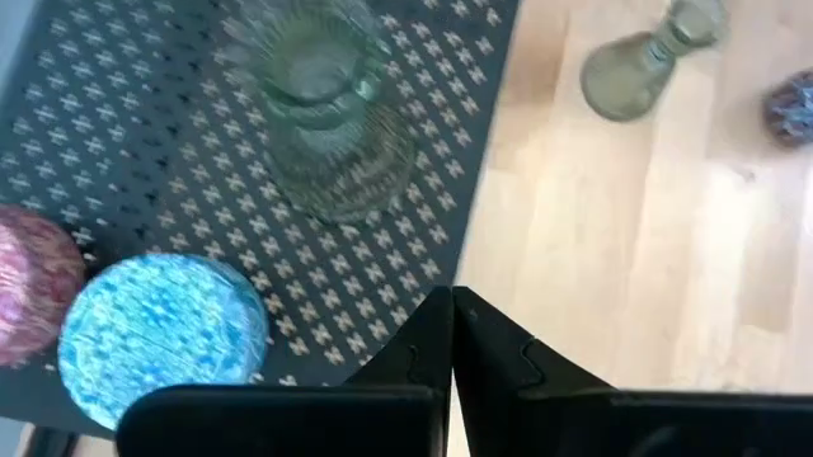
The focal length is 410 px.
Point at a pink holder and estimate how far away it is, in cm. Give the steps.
Pixel: (34, 286)
Endpoints: (43, 217), (43, 348)
Size in the image = 348 - 217 = 131 px
Physical size: about 5.0 cm
Distance = focal length * physical size / size in the image = 410 * 5.0 / 131 = 15.6 cm
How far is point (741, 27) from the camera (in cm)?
37.4
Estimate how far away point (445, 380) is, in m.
0.061
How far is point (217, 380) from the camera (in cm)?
14.1
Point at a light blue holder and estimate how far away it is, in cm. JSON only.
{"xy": [163, 333], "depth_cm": 14.1}
